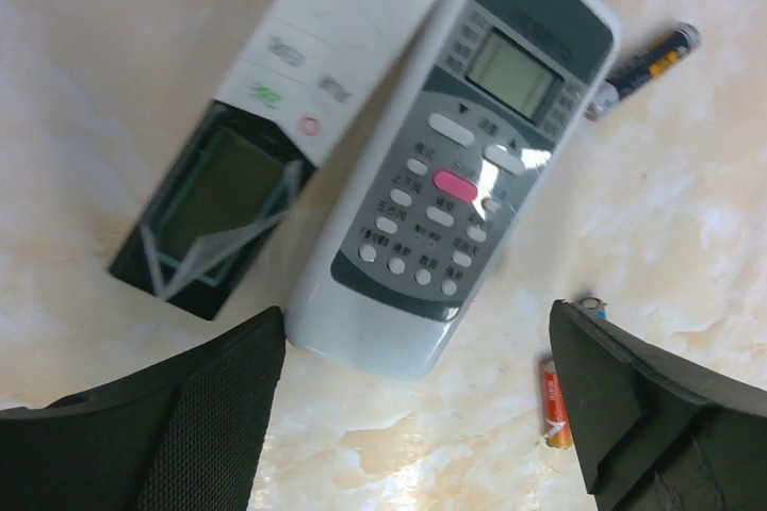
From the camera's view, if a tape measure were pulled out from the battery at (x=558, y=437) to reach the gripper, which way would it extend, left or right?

left

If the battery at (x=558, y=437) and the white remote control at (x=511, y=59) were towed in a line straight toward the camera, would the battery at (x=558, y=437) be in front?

no

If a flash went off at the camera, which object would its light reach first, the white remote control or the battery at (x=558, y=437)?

the white remote control

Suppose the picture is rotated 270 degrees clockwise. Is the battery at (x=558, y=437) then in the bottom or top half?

top

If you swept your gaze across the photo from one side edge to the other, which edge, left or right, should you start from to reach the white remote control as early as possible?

right

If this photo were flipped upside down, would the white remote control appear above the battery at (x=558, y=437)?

no

